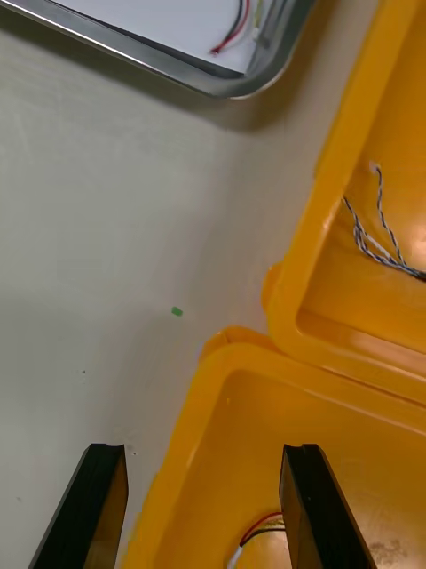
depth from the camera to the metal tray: 211 mm.
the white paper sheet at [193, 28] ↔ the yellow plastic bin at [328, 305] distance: 205 mm.
